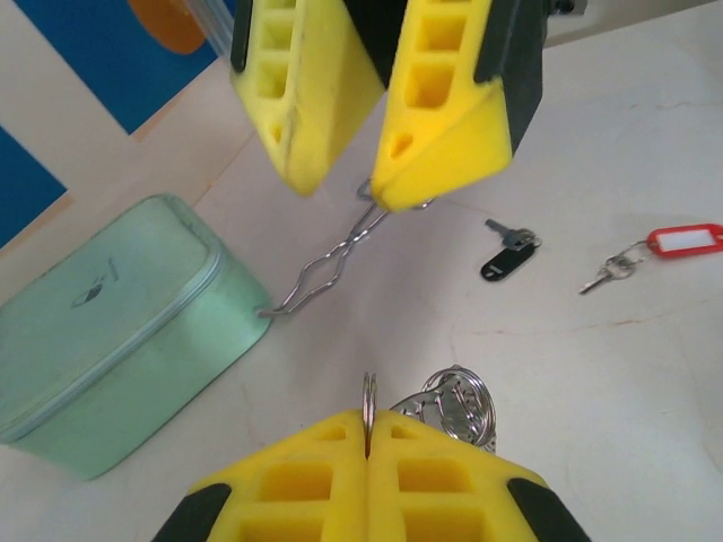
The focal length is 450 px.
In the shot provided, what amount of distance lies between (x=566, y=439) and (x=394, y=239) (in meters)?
0.23

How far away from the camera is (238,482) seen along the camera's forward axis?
0.217ft

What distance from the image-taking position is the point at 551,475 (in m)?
0.23

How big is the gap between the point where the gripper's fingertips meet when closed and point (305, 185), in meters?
0.07

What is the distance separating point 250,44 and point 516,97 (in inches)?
2.90

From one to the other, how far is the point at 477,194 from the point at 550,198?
67 mm

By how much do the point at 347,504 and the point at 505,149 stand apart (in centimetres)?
9.1

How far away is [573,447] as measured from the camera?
23.4 cm

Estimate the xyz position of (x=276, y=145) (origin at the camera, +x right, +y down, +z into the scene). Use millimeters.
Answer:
(-23, -34, 120)

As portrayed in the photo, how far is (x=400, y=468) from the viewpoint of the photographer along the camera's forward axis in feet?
0.23

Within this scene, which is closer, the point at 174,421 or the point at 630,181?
the point at 630,181

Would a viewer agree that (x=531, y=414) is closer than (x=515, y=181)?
Yes

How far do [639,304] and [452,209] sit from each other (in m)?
0.18

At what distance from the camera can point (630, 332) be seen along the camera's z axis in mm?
263

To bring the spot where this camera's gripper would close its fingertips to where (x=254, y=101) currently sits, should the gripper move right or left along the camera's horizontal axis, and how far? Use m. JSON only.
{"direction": "left", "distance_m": 0.031}

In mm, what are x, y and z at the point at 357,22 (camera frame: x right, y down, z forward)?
(-1, -77, 137)

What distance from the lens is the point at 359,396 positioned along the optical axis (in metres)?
0.32

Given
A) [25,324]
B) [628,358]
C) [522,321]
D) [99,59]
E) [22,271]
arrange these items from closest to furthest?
1. [628,358]
2. [522,321]
3. [25,324]
4. [22,271]
5. [99,59]

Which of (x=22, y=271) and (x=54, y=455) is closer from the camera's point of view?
(x=54, y=455)

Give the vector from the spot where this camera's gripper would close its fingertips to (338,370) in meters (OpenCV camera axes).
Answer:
(-0.020, 0.042, 0.247)

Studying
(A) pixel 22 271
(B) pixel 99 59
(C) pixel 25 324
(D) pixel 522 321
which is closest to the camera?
(D) pixel 522 321

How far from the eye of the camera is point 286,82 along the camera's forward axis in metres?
0.12

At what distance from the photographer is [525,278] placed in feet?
1.06

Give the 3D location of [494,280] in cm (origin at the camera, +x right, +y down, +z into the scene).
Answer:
(9.9, 0.8, 33.4)

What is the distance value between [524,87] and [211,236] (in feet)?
1.09

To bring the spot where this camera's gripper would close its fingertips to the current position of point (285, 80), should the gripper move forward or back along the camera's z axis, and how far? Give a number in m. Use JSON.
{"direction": "forward", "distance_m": 0.030}

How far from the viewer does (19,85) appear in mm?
535
